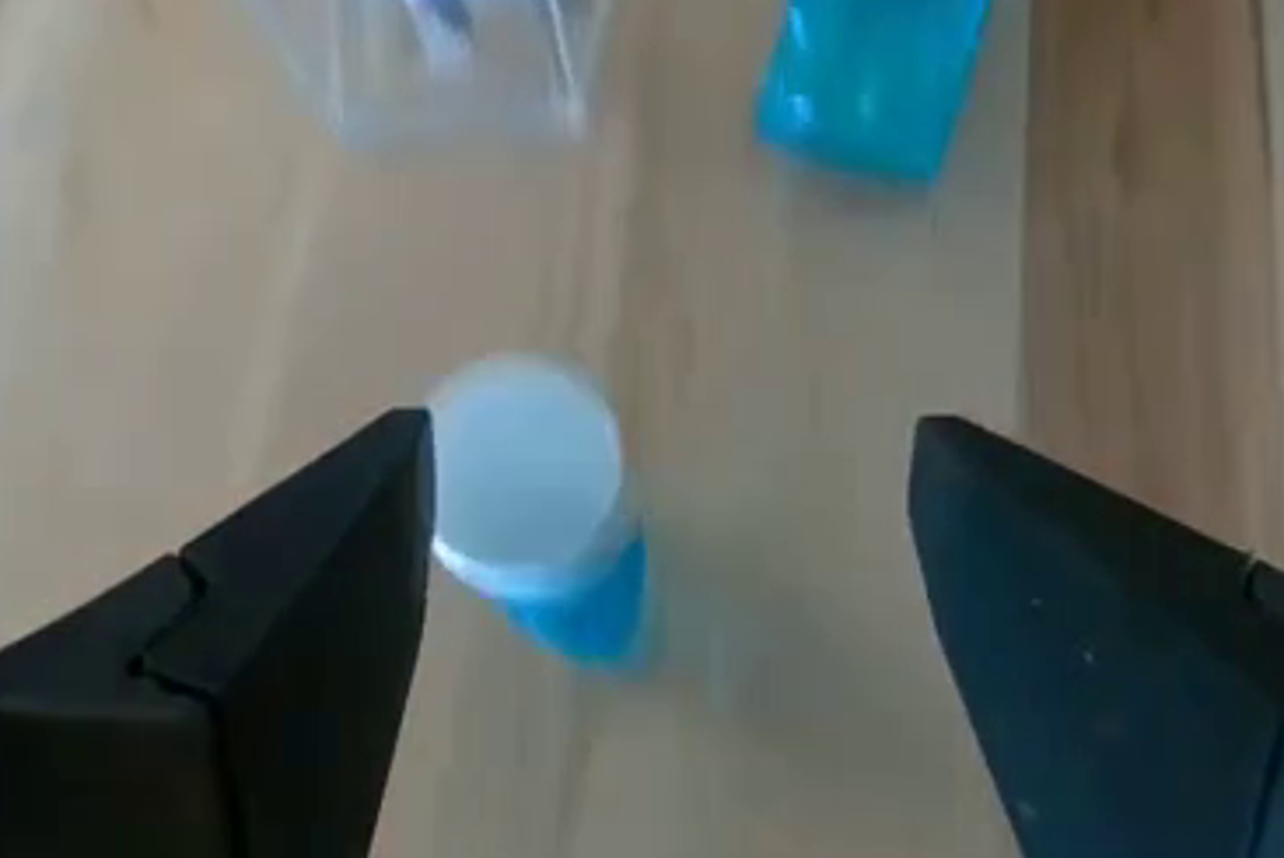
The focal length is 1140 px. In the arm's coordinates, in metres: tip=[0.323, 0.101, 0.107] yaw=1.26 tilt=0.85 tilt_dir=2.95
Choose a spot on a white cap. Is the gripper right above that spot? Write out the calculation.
White cap: at (530, 516)
Where the gripper would land: (711, 672)
Offset right in the image ≈ -0.016 m
Offset up in the image ≈ 0.001 m
Image right, in the arm's axes = (cos(yaw), sin(yaw)) = (cos(1.26), sin(1.26)) = (0.306, 0.952)
Image up, in the arm's axes = (-sin(yaw), cos(yaw)) = (-0.952, 0.306)
Move = offset right · image right + offset up · image up = -0.016 · (0.306, 0.952) + 0.001 · (-0.952, 0.306) = (-0.006, -0.015) m
New position = tip + move = (0.323, 0.101) + (-0.006, -0.015) = (0.317, 0.086) m
Length of the move = √((-0.006)² + (-0.015)²) = 0.016 m
Lined up (within 0.02 m)? 0.016 < 0.02, so yes
